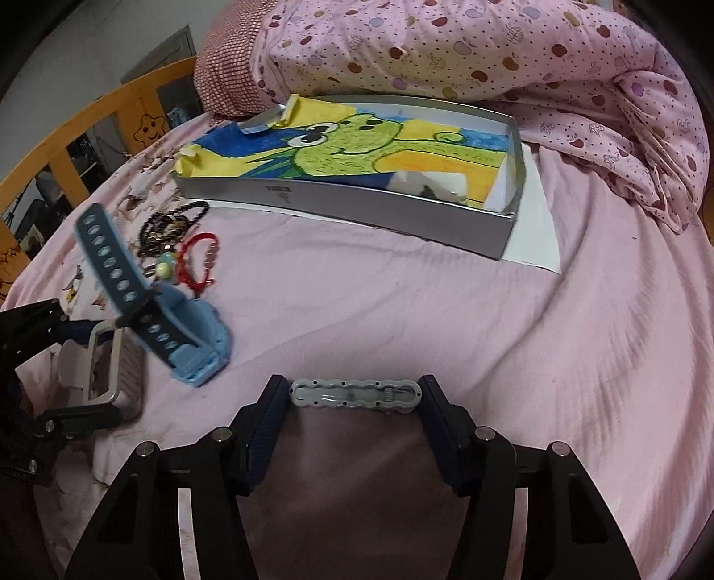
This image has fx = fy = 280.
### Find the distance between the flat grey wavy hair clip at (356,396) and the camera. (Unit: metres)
0.111 m.

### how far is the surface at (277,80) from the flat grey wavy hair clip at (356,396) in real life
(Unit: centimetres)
Looks like 45.2 cm.

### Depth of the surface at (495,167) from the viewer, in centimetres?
21.4 cm or so.

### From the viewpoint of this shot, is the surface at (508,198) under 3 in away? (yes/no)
No

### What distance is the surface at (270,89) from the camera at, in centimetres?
The surface at (270,89) sits about 31.6 cm away.

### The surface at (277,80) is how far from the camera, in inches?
About 11.9 in from the camera.

